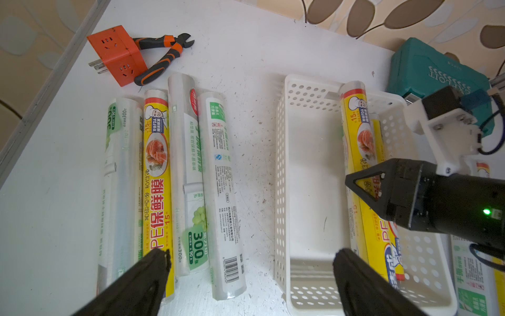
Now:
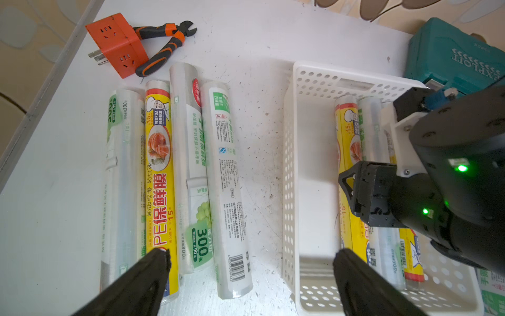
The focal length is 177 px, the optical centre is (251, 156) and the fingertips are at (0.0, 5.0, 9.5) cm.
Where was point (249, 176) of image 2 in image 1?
[243, 182]
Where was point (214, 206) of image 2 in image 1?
[209, 210]
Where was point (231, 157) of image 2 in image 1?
[226, 163]
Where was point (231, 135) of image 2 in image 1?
[226, 142]
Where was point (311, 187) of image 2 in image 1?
[301, 193]
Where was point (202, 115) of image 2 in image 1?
[199, 123]
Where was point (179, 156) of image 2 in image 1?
[176, 162]
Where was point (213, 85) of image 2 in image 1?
[210, 95]
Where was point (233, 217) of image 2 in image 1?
[228, 220]
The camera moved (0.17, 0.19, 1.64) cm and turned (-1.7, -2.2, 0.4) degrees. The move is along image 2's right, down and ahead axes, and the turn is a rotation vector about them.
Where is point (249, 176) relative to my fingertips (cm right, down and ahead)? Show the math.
In image 1: (243, 182)
Lens distortion: small
Corrected for the turn = (243, 182) rotated by (1.7, 2.2, -0.4) degrees = (250, 177)
Disparity in x = 250 - 249 = 1 px, too small to triangulate
Depth by eye ≈ 31.3 cm
Right of the camera ≈ -0.4 cm
Down from the camera ≈ 3.3 cm
Offset = (right, down, depth) - fingertips = (-0.4, 3.3, 31.3) - (0.0, 5.0, 9.5) = (-0.4, -1.7, 21.8) cm
Between the fingers? no
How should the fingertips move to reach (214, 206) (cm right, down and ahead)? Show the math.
In image 1: (209, 210)
Lens distortion: small
Corrected for the turn = (209, 210) rotated by (1.7, 2.2, -0.4) degrees = (217, 204)
Disparity in x = 217 - 214 = 3 px, too small to triangulate
Depth by eye ≈ 25.2 cm
Right of the camera ≈ -5.3 cm
Down from the camera ≈ 6.6 cm
Offset = (right, down, depth) - fingertips = (-5.3, 6.6, 25.2) - (0.0, 5.0, 9.5) = (-5.3, 1.6, 15.7) cm
Between the fingers? no
